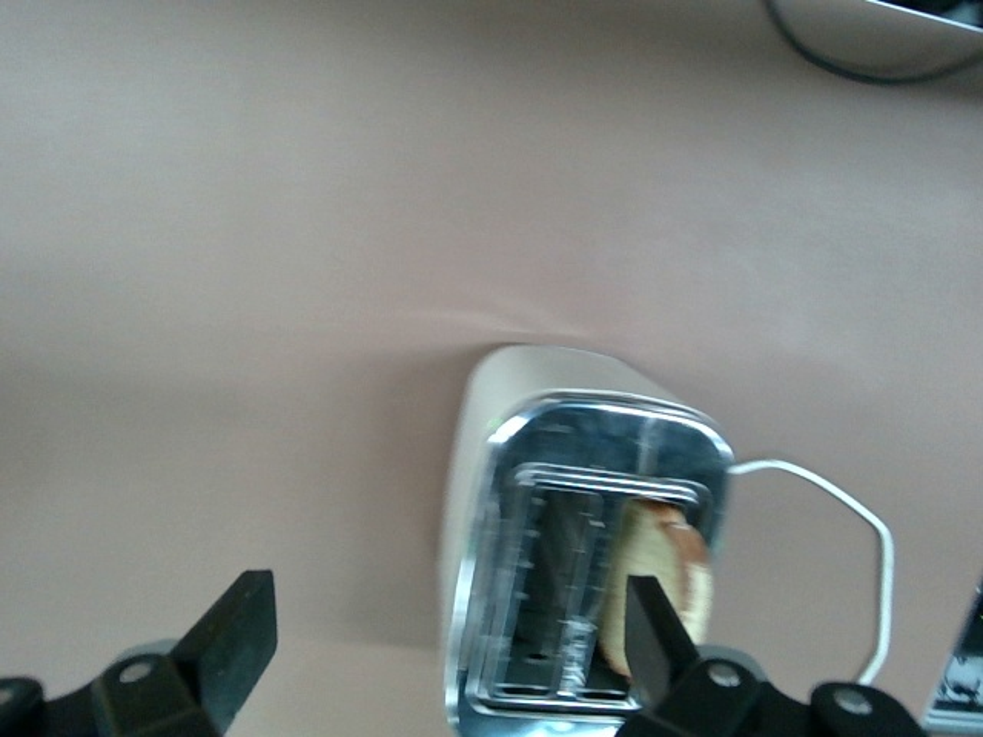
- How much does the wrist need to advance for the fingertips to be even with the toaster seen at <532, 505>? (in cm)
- 17.4 cm
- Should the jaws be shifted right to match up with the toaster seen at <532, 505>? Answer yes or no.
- yes
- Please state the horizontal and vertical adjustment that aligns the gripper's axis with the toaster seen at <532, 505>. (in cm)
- right: 3.4 cm, down: 3.8 cm
